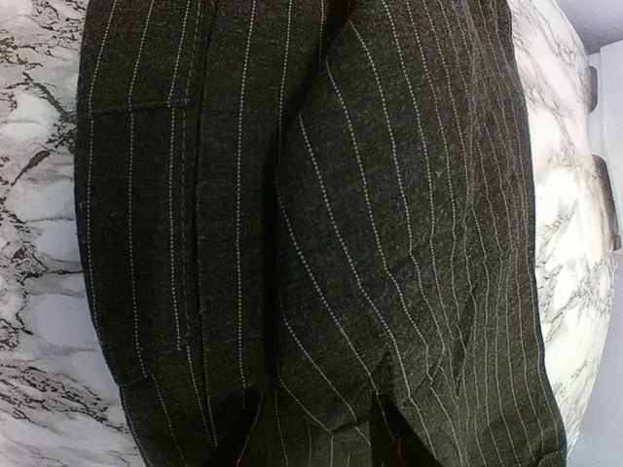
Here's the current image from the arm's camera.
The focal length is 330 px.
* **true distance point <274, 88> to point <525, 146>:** 146 millimetres.
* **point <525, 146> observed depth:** 155 millimetres.
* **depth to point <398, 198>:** 95 millimetres.
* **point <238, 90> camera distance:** 83 millimetres.
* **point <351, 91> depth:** 87 millimetres.
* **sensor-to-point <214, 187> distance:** 83 millimetres.
